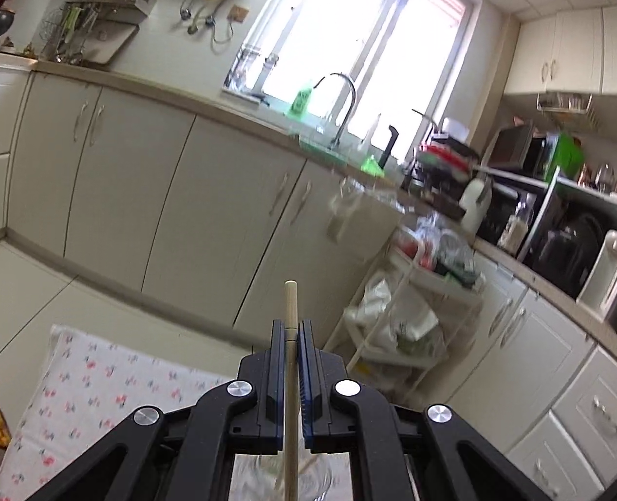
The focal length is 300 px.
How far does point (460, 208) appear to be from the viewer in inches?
41.85

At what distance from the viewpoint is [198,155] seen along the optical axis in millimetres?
852

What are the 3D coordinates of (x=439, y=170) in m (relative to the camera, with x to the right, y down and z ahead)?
(0.581, -0.353, 1.210)

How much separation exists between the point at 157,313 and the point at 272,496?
1.03 metres

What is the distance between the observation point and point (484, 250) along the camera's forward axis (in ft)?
3.39

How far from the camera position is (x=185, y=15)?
3.440 feet

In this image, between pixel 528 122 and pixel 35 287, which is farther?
pixel 528 122

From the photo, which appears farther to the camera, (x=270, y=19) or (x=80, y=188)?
(x=270, y=19)

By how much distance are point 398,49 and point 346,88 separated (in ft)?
1.46

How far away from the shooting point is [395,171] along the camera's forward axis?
1524mm

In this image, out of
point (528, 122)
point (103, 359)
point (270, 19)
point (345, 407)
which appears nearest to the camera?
point (345, 407)

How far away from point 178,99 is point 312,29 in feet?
3.27

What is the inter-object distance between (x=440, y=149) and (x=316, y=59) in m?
0.80

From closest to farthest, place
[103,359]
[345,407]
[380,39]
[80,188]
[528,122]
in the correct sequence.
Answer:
1. [345,407]
2. [103,359]
3. [80,188]
4. [528,122]
5. [380,39]

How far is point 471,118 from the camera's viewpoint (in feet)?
4.70

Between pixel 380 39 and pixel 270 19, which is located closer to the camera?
pixel 270 19

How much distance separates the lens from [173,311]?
1.04 m

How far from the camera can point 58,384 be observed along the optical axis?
0.753 ft

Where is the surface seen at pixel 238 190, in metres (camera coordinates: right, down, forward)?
(-0.217, -0.188, 0.909)

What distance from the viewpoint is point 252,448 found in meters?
0.07

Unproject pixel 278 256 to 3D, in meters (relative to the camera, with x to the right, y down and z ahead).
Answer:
(-0.099, 0.021, 1.000)

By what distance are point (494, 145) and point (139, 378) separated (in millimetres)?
1835

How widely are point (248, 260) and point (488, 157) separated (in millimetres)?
1416
